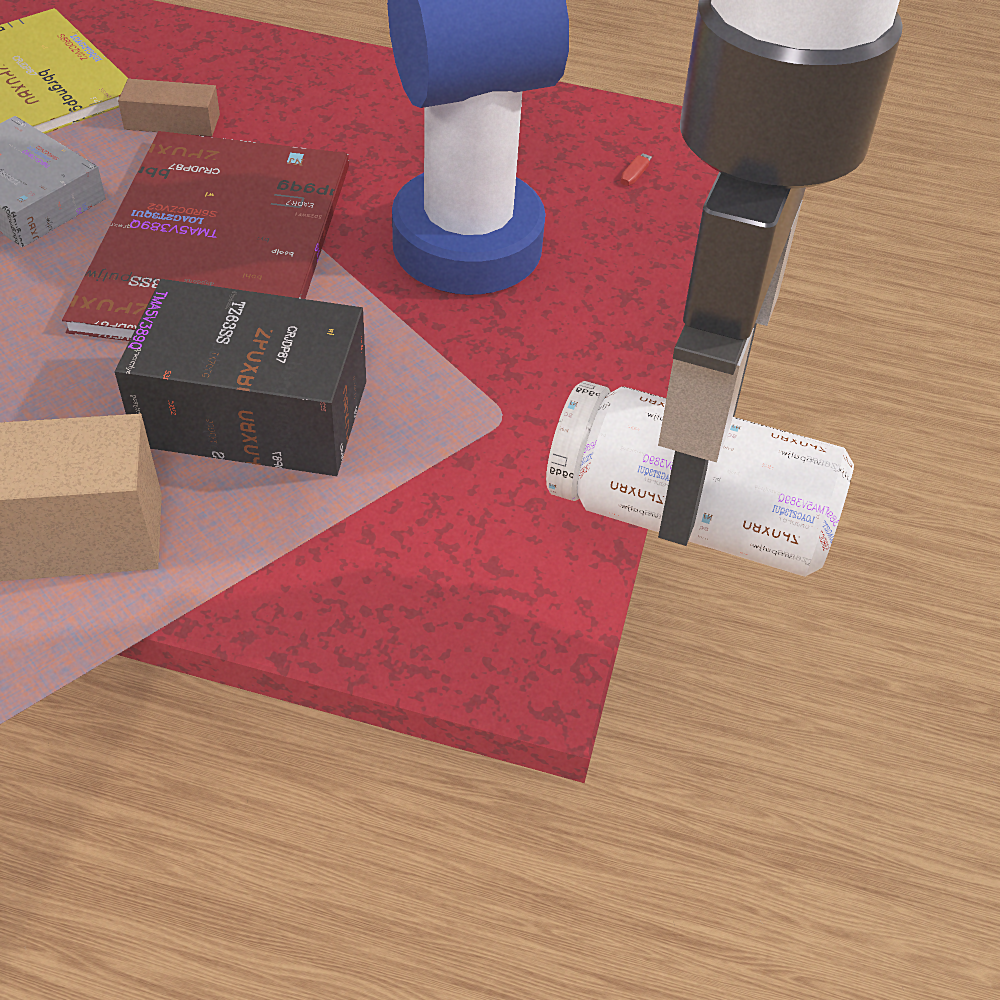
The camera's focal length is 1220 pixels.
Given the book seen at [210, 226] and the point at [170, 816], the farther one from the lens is the point at [170, 816].
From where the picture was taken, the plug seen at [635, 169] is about 87 cm away.
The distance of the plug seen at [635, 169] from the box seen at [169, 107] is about 33 cm.
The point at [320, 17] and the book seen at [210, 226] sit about 153 cm from each other.
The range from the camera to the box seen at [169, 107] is 87 cm.
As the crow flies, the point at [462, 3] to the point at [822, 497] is 34 cm.
